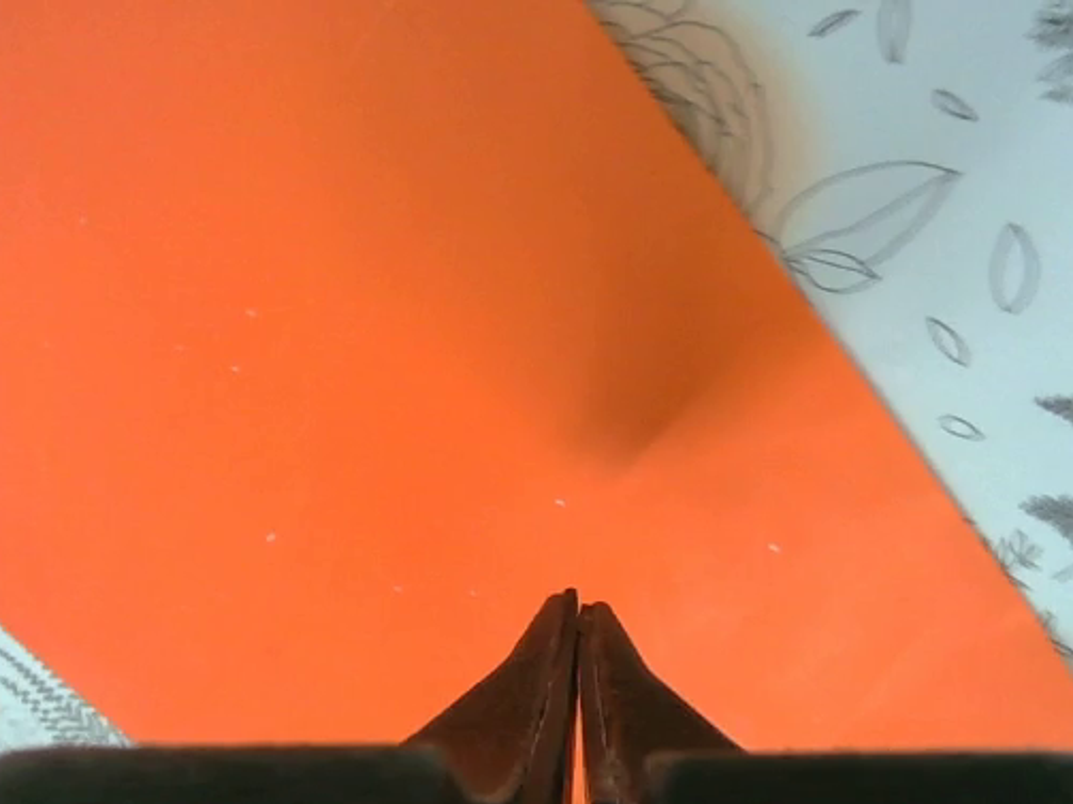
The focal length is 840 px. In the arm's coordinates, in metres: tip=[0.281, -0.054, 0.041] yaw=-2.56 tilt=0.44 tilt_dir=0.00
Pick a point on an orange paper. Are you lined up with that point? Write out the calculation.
Orange paper: at (291, 297)
Spot straight below the gripper: (629, 525)
Gap right in the picture ≈ -0.071 m
Gap up in the picture ≈ 0.039 m
Picture right, in the arm's axes = (cos(yaw), sin(yaw)) = (cos(-2.56), sin(-2.56)) = (-0.836, -0.549)
Picture up, in the arm's axes = (-sin(yaw), cos(yaw)) = (0.549, -0.836)
Move = gap right × picture right + gap up × picture up = -0.071 × (-0.836, -0.549) + 0.039 × (0.549, -0.836) = (0.081, 0.006) m
Target = tip + move = (0.281, -0.054) + (0.081, 0.006) = (0.362, -0.048) m
Length of the move = √(0.081² + 0.006²) = 0.081 m
Lined up (within 0.02 m)? 0.081 ≥ 0.02, so no
